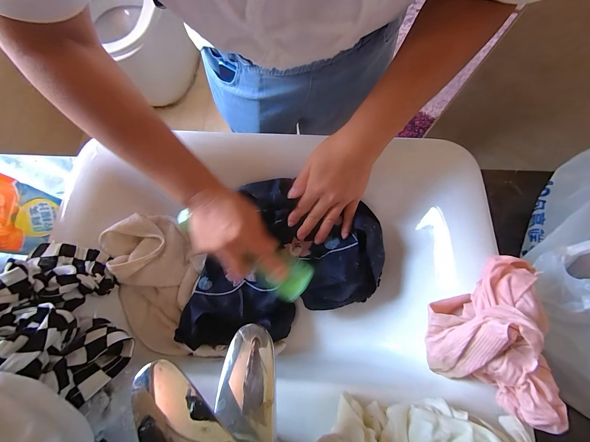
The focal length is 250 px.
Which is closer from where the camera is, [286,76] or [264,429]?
[264,429]

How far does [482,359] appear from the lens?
23.6cm

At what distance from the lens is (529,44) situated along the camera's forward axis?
43.4 centimetres

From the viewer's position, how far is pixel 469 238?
0.321m

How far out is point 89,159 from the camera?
1.118 feet

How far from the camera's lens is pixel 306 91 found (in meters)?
0.390

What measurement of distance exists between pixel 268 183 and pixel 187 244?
0.167 metres

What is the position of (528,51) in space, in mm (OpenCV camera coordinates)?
(403, -293, 439)

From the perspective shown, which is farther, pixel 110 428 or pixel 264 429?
pixel 110 428

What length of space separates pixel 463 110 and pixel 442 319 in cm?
50.8

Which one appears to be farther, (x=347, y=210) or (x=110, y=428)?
(x=347, y=210)

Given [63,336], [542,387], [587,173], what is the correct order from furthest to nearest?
[587,173] → [63,336] → [542,387]

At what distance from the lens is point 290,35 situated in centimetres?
23.5

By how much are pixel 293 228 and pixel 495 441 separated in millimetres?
286

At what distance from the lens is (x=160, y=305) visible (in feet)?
1.183

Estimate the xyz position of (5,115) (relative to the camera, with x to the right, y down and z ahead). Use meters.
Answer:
(-1.082, -0.393, 0.950)

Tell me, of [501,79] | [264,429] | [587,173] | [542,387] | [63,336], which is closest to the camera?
[264,429]

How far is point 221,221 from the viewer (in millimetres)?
291

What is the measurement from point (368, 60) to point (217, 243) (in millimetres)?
324

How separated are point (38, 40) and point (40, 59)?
0.015m

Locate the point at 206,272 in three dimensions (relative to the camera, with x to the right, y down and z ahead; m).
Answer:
(-0.131, 0.076, 0.374)

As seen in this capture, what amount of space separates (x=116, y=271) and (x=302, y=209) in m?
0.245

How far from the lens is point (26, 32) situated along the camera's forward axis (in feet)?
0.692
